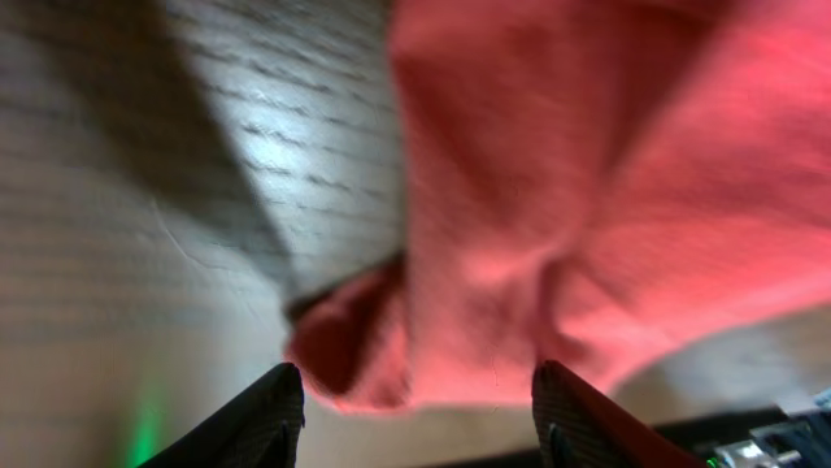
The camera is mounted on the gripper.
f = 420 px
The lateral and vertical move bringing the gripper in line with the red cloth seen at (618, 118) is 0.037 m right and 0.058 m up.
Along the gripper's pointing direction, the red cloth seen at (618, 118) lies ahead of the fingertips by 0.007 m.
